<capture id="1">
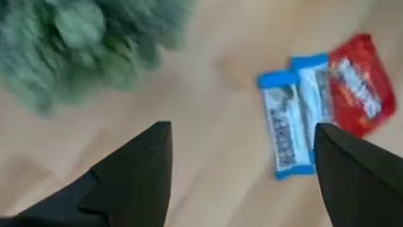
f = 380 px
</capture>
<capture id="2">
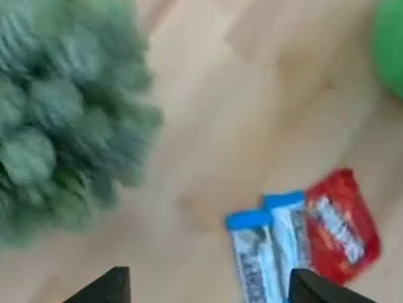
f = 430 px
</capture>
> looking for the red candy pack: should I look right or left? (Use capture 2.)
Right.
